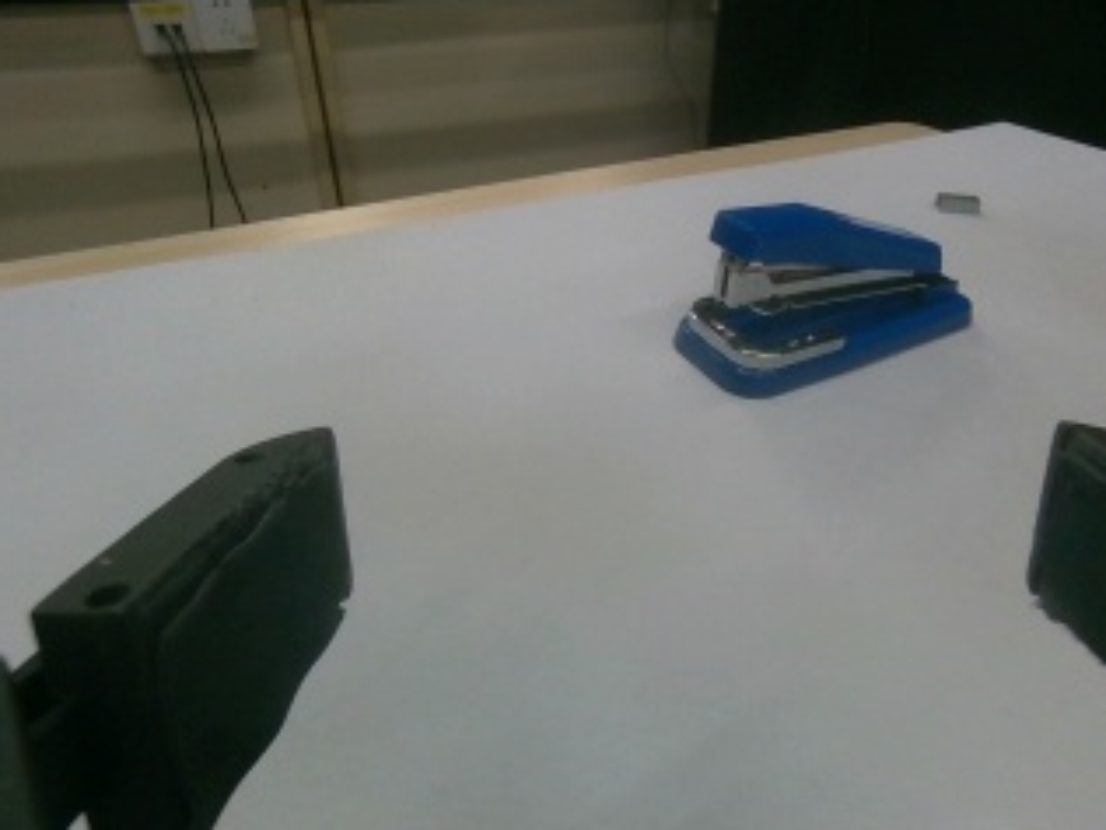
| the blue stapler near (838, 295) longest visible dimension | 4.3 inches |
